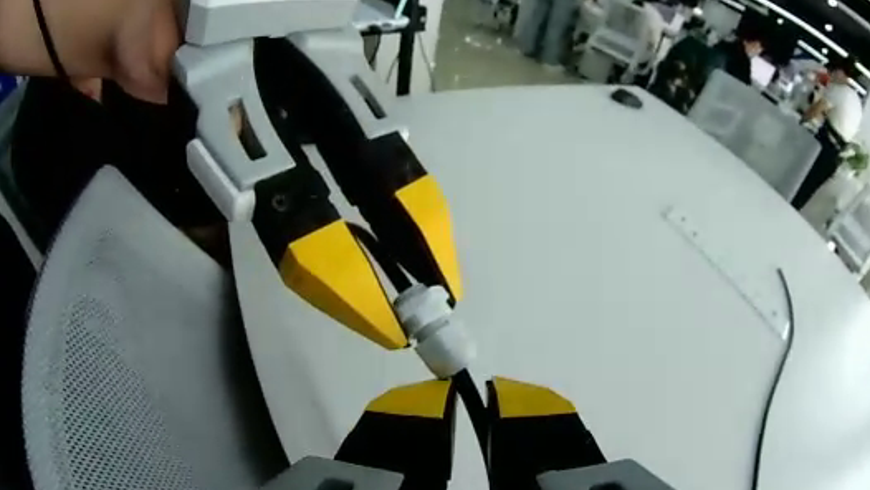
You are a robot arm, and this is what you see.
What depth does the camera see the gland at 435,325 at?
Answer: 0.112m
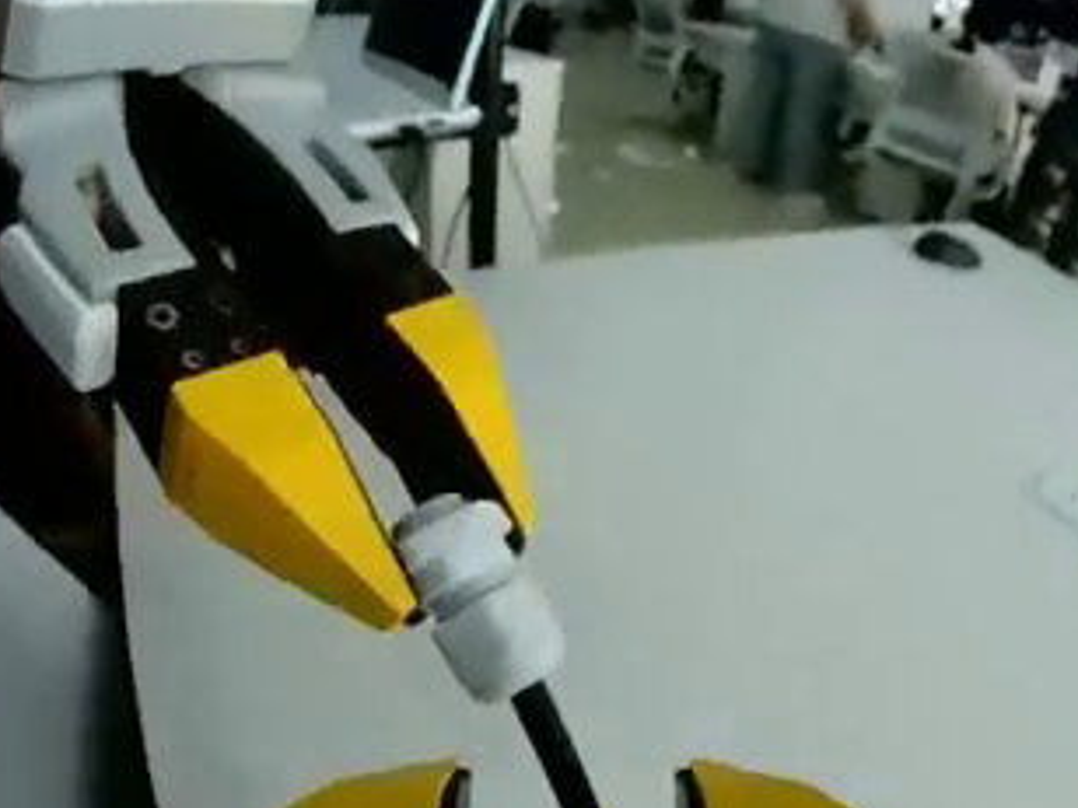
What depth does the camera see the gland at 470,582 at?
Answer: 0.111m
